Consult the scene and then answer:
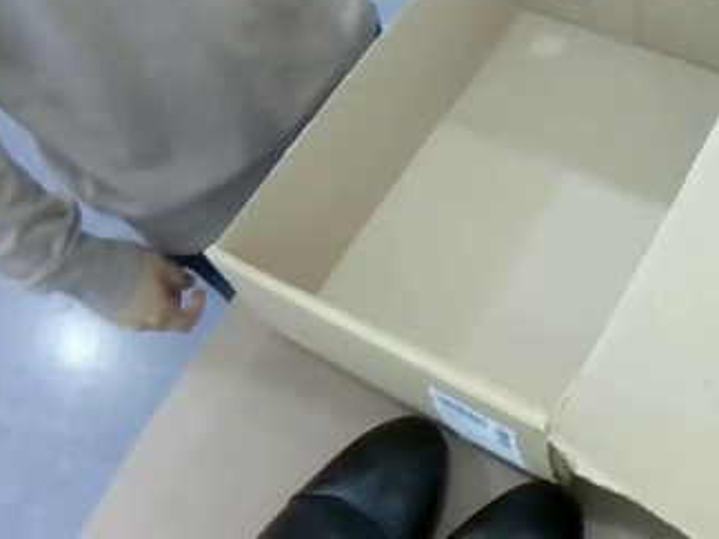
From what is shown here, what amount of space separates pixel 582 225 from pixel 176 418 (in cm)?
30.3

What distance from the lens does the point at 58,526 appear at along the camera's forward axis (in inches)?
62.46

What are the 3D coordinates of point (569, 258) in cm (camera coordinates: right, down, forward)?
(13.5, -0.8, 50.7)

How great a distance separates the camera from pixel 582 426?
1.107 feet

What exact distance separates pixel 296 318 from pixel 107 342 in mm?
1420

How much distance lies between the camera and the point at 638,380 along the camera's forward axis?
13.67 inches

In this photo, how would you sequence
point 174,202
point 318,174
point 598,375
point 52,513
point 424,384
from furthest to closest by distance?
point 52,513 > point 174,202 > point 318,174 > point 424,384 > point 598,375

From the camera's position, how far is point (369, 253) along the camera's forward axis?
55.1 cm

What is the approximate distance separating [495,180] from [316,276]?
140 millimetres

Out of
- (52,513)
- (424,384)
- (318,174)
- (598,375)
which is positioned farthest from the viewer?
(52,513)

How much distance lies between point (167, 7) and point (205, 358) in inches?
10.02

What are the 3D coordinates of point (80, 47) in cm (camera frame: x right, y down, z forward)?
(-20.5, -16.0, 55.0)

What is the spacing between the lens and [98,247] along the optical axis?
0.678 m

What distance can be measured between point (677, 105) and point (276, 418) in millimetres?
355

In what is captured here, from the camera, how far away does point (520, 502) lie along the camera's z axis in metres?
0.413

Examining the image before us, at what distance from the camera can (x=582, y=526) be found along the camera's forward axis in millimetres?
407

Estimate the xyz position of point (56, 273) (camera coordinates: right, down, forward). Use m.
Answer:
(-0.258, 0.002, 0.653)

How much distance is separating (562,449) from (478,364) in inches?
6.38

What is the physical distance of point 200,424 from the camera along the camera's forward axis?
0.529 metres

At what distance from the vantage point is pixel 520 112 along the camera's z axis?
0.574 meters

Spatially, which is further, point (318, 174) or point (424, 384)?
point (318, 174)

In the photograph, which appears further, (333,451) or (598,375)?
(333,451)

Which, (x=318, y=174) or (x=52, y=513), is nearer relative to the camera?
(x=318, y=174)
